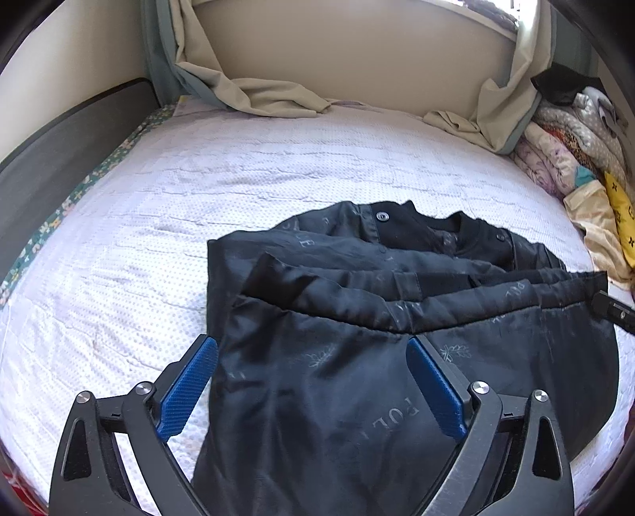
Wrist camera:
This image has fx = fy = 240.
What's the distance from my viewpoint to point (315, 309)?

~151 millimetres

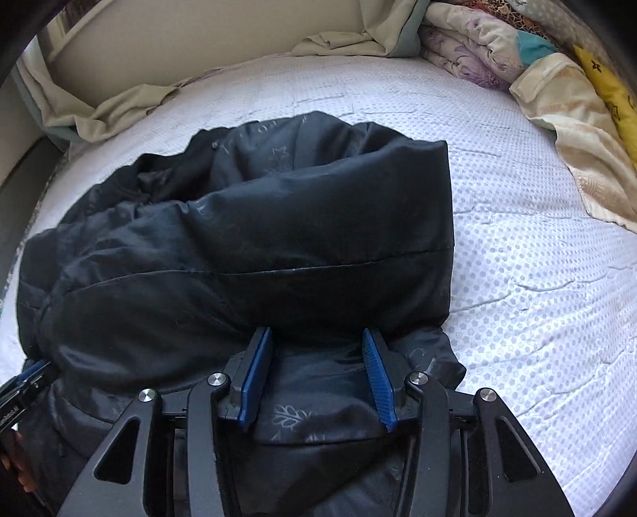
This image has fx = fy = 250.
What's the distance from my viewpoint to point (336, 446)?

~70 millimetres

